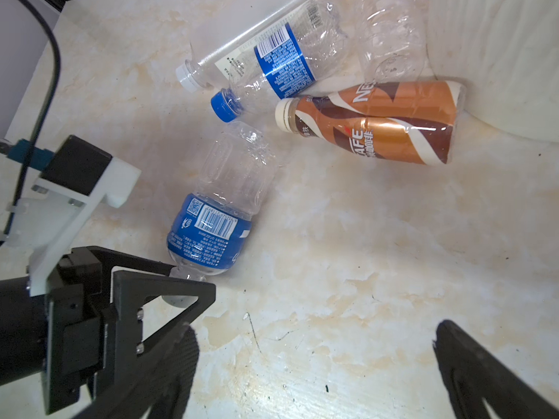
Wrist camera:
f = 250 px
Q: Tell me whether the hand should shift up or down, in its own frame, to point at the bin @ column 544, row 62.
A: up
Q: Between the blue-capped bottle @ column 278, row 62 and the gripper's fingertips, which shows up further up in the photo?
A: the blue-capped bottle @ column 278, row 62
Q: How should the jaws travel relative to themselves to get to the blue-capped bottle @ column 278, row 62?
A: 1.3 inches to the left, 3.4 inches up and 8.1 inches forward
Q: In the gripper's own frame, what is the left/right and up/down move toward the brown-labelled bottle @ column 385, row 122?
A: 2.2 inches to the right and 1.9 inches up
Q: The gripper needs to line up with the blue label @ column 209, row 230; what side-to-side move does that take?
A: 3.5 inches to the left
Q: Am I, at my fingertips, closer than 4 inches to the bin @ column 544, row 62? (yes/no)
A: no
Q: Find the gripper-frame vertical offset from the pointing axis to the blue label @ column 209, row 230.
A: 1.3 inches down
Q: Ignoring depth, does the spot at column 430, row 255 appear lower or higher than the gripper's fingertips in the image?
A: higher
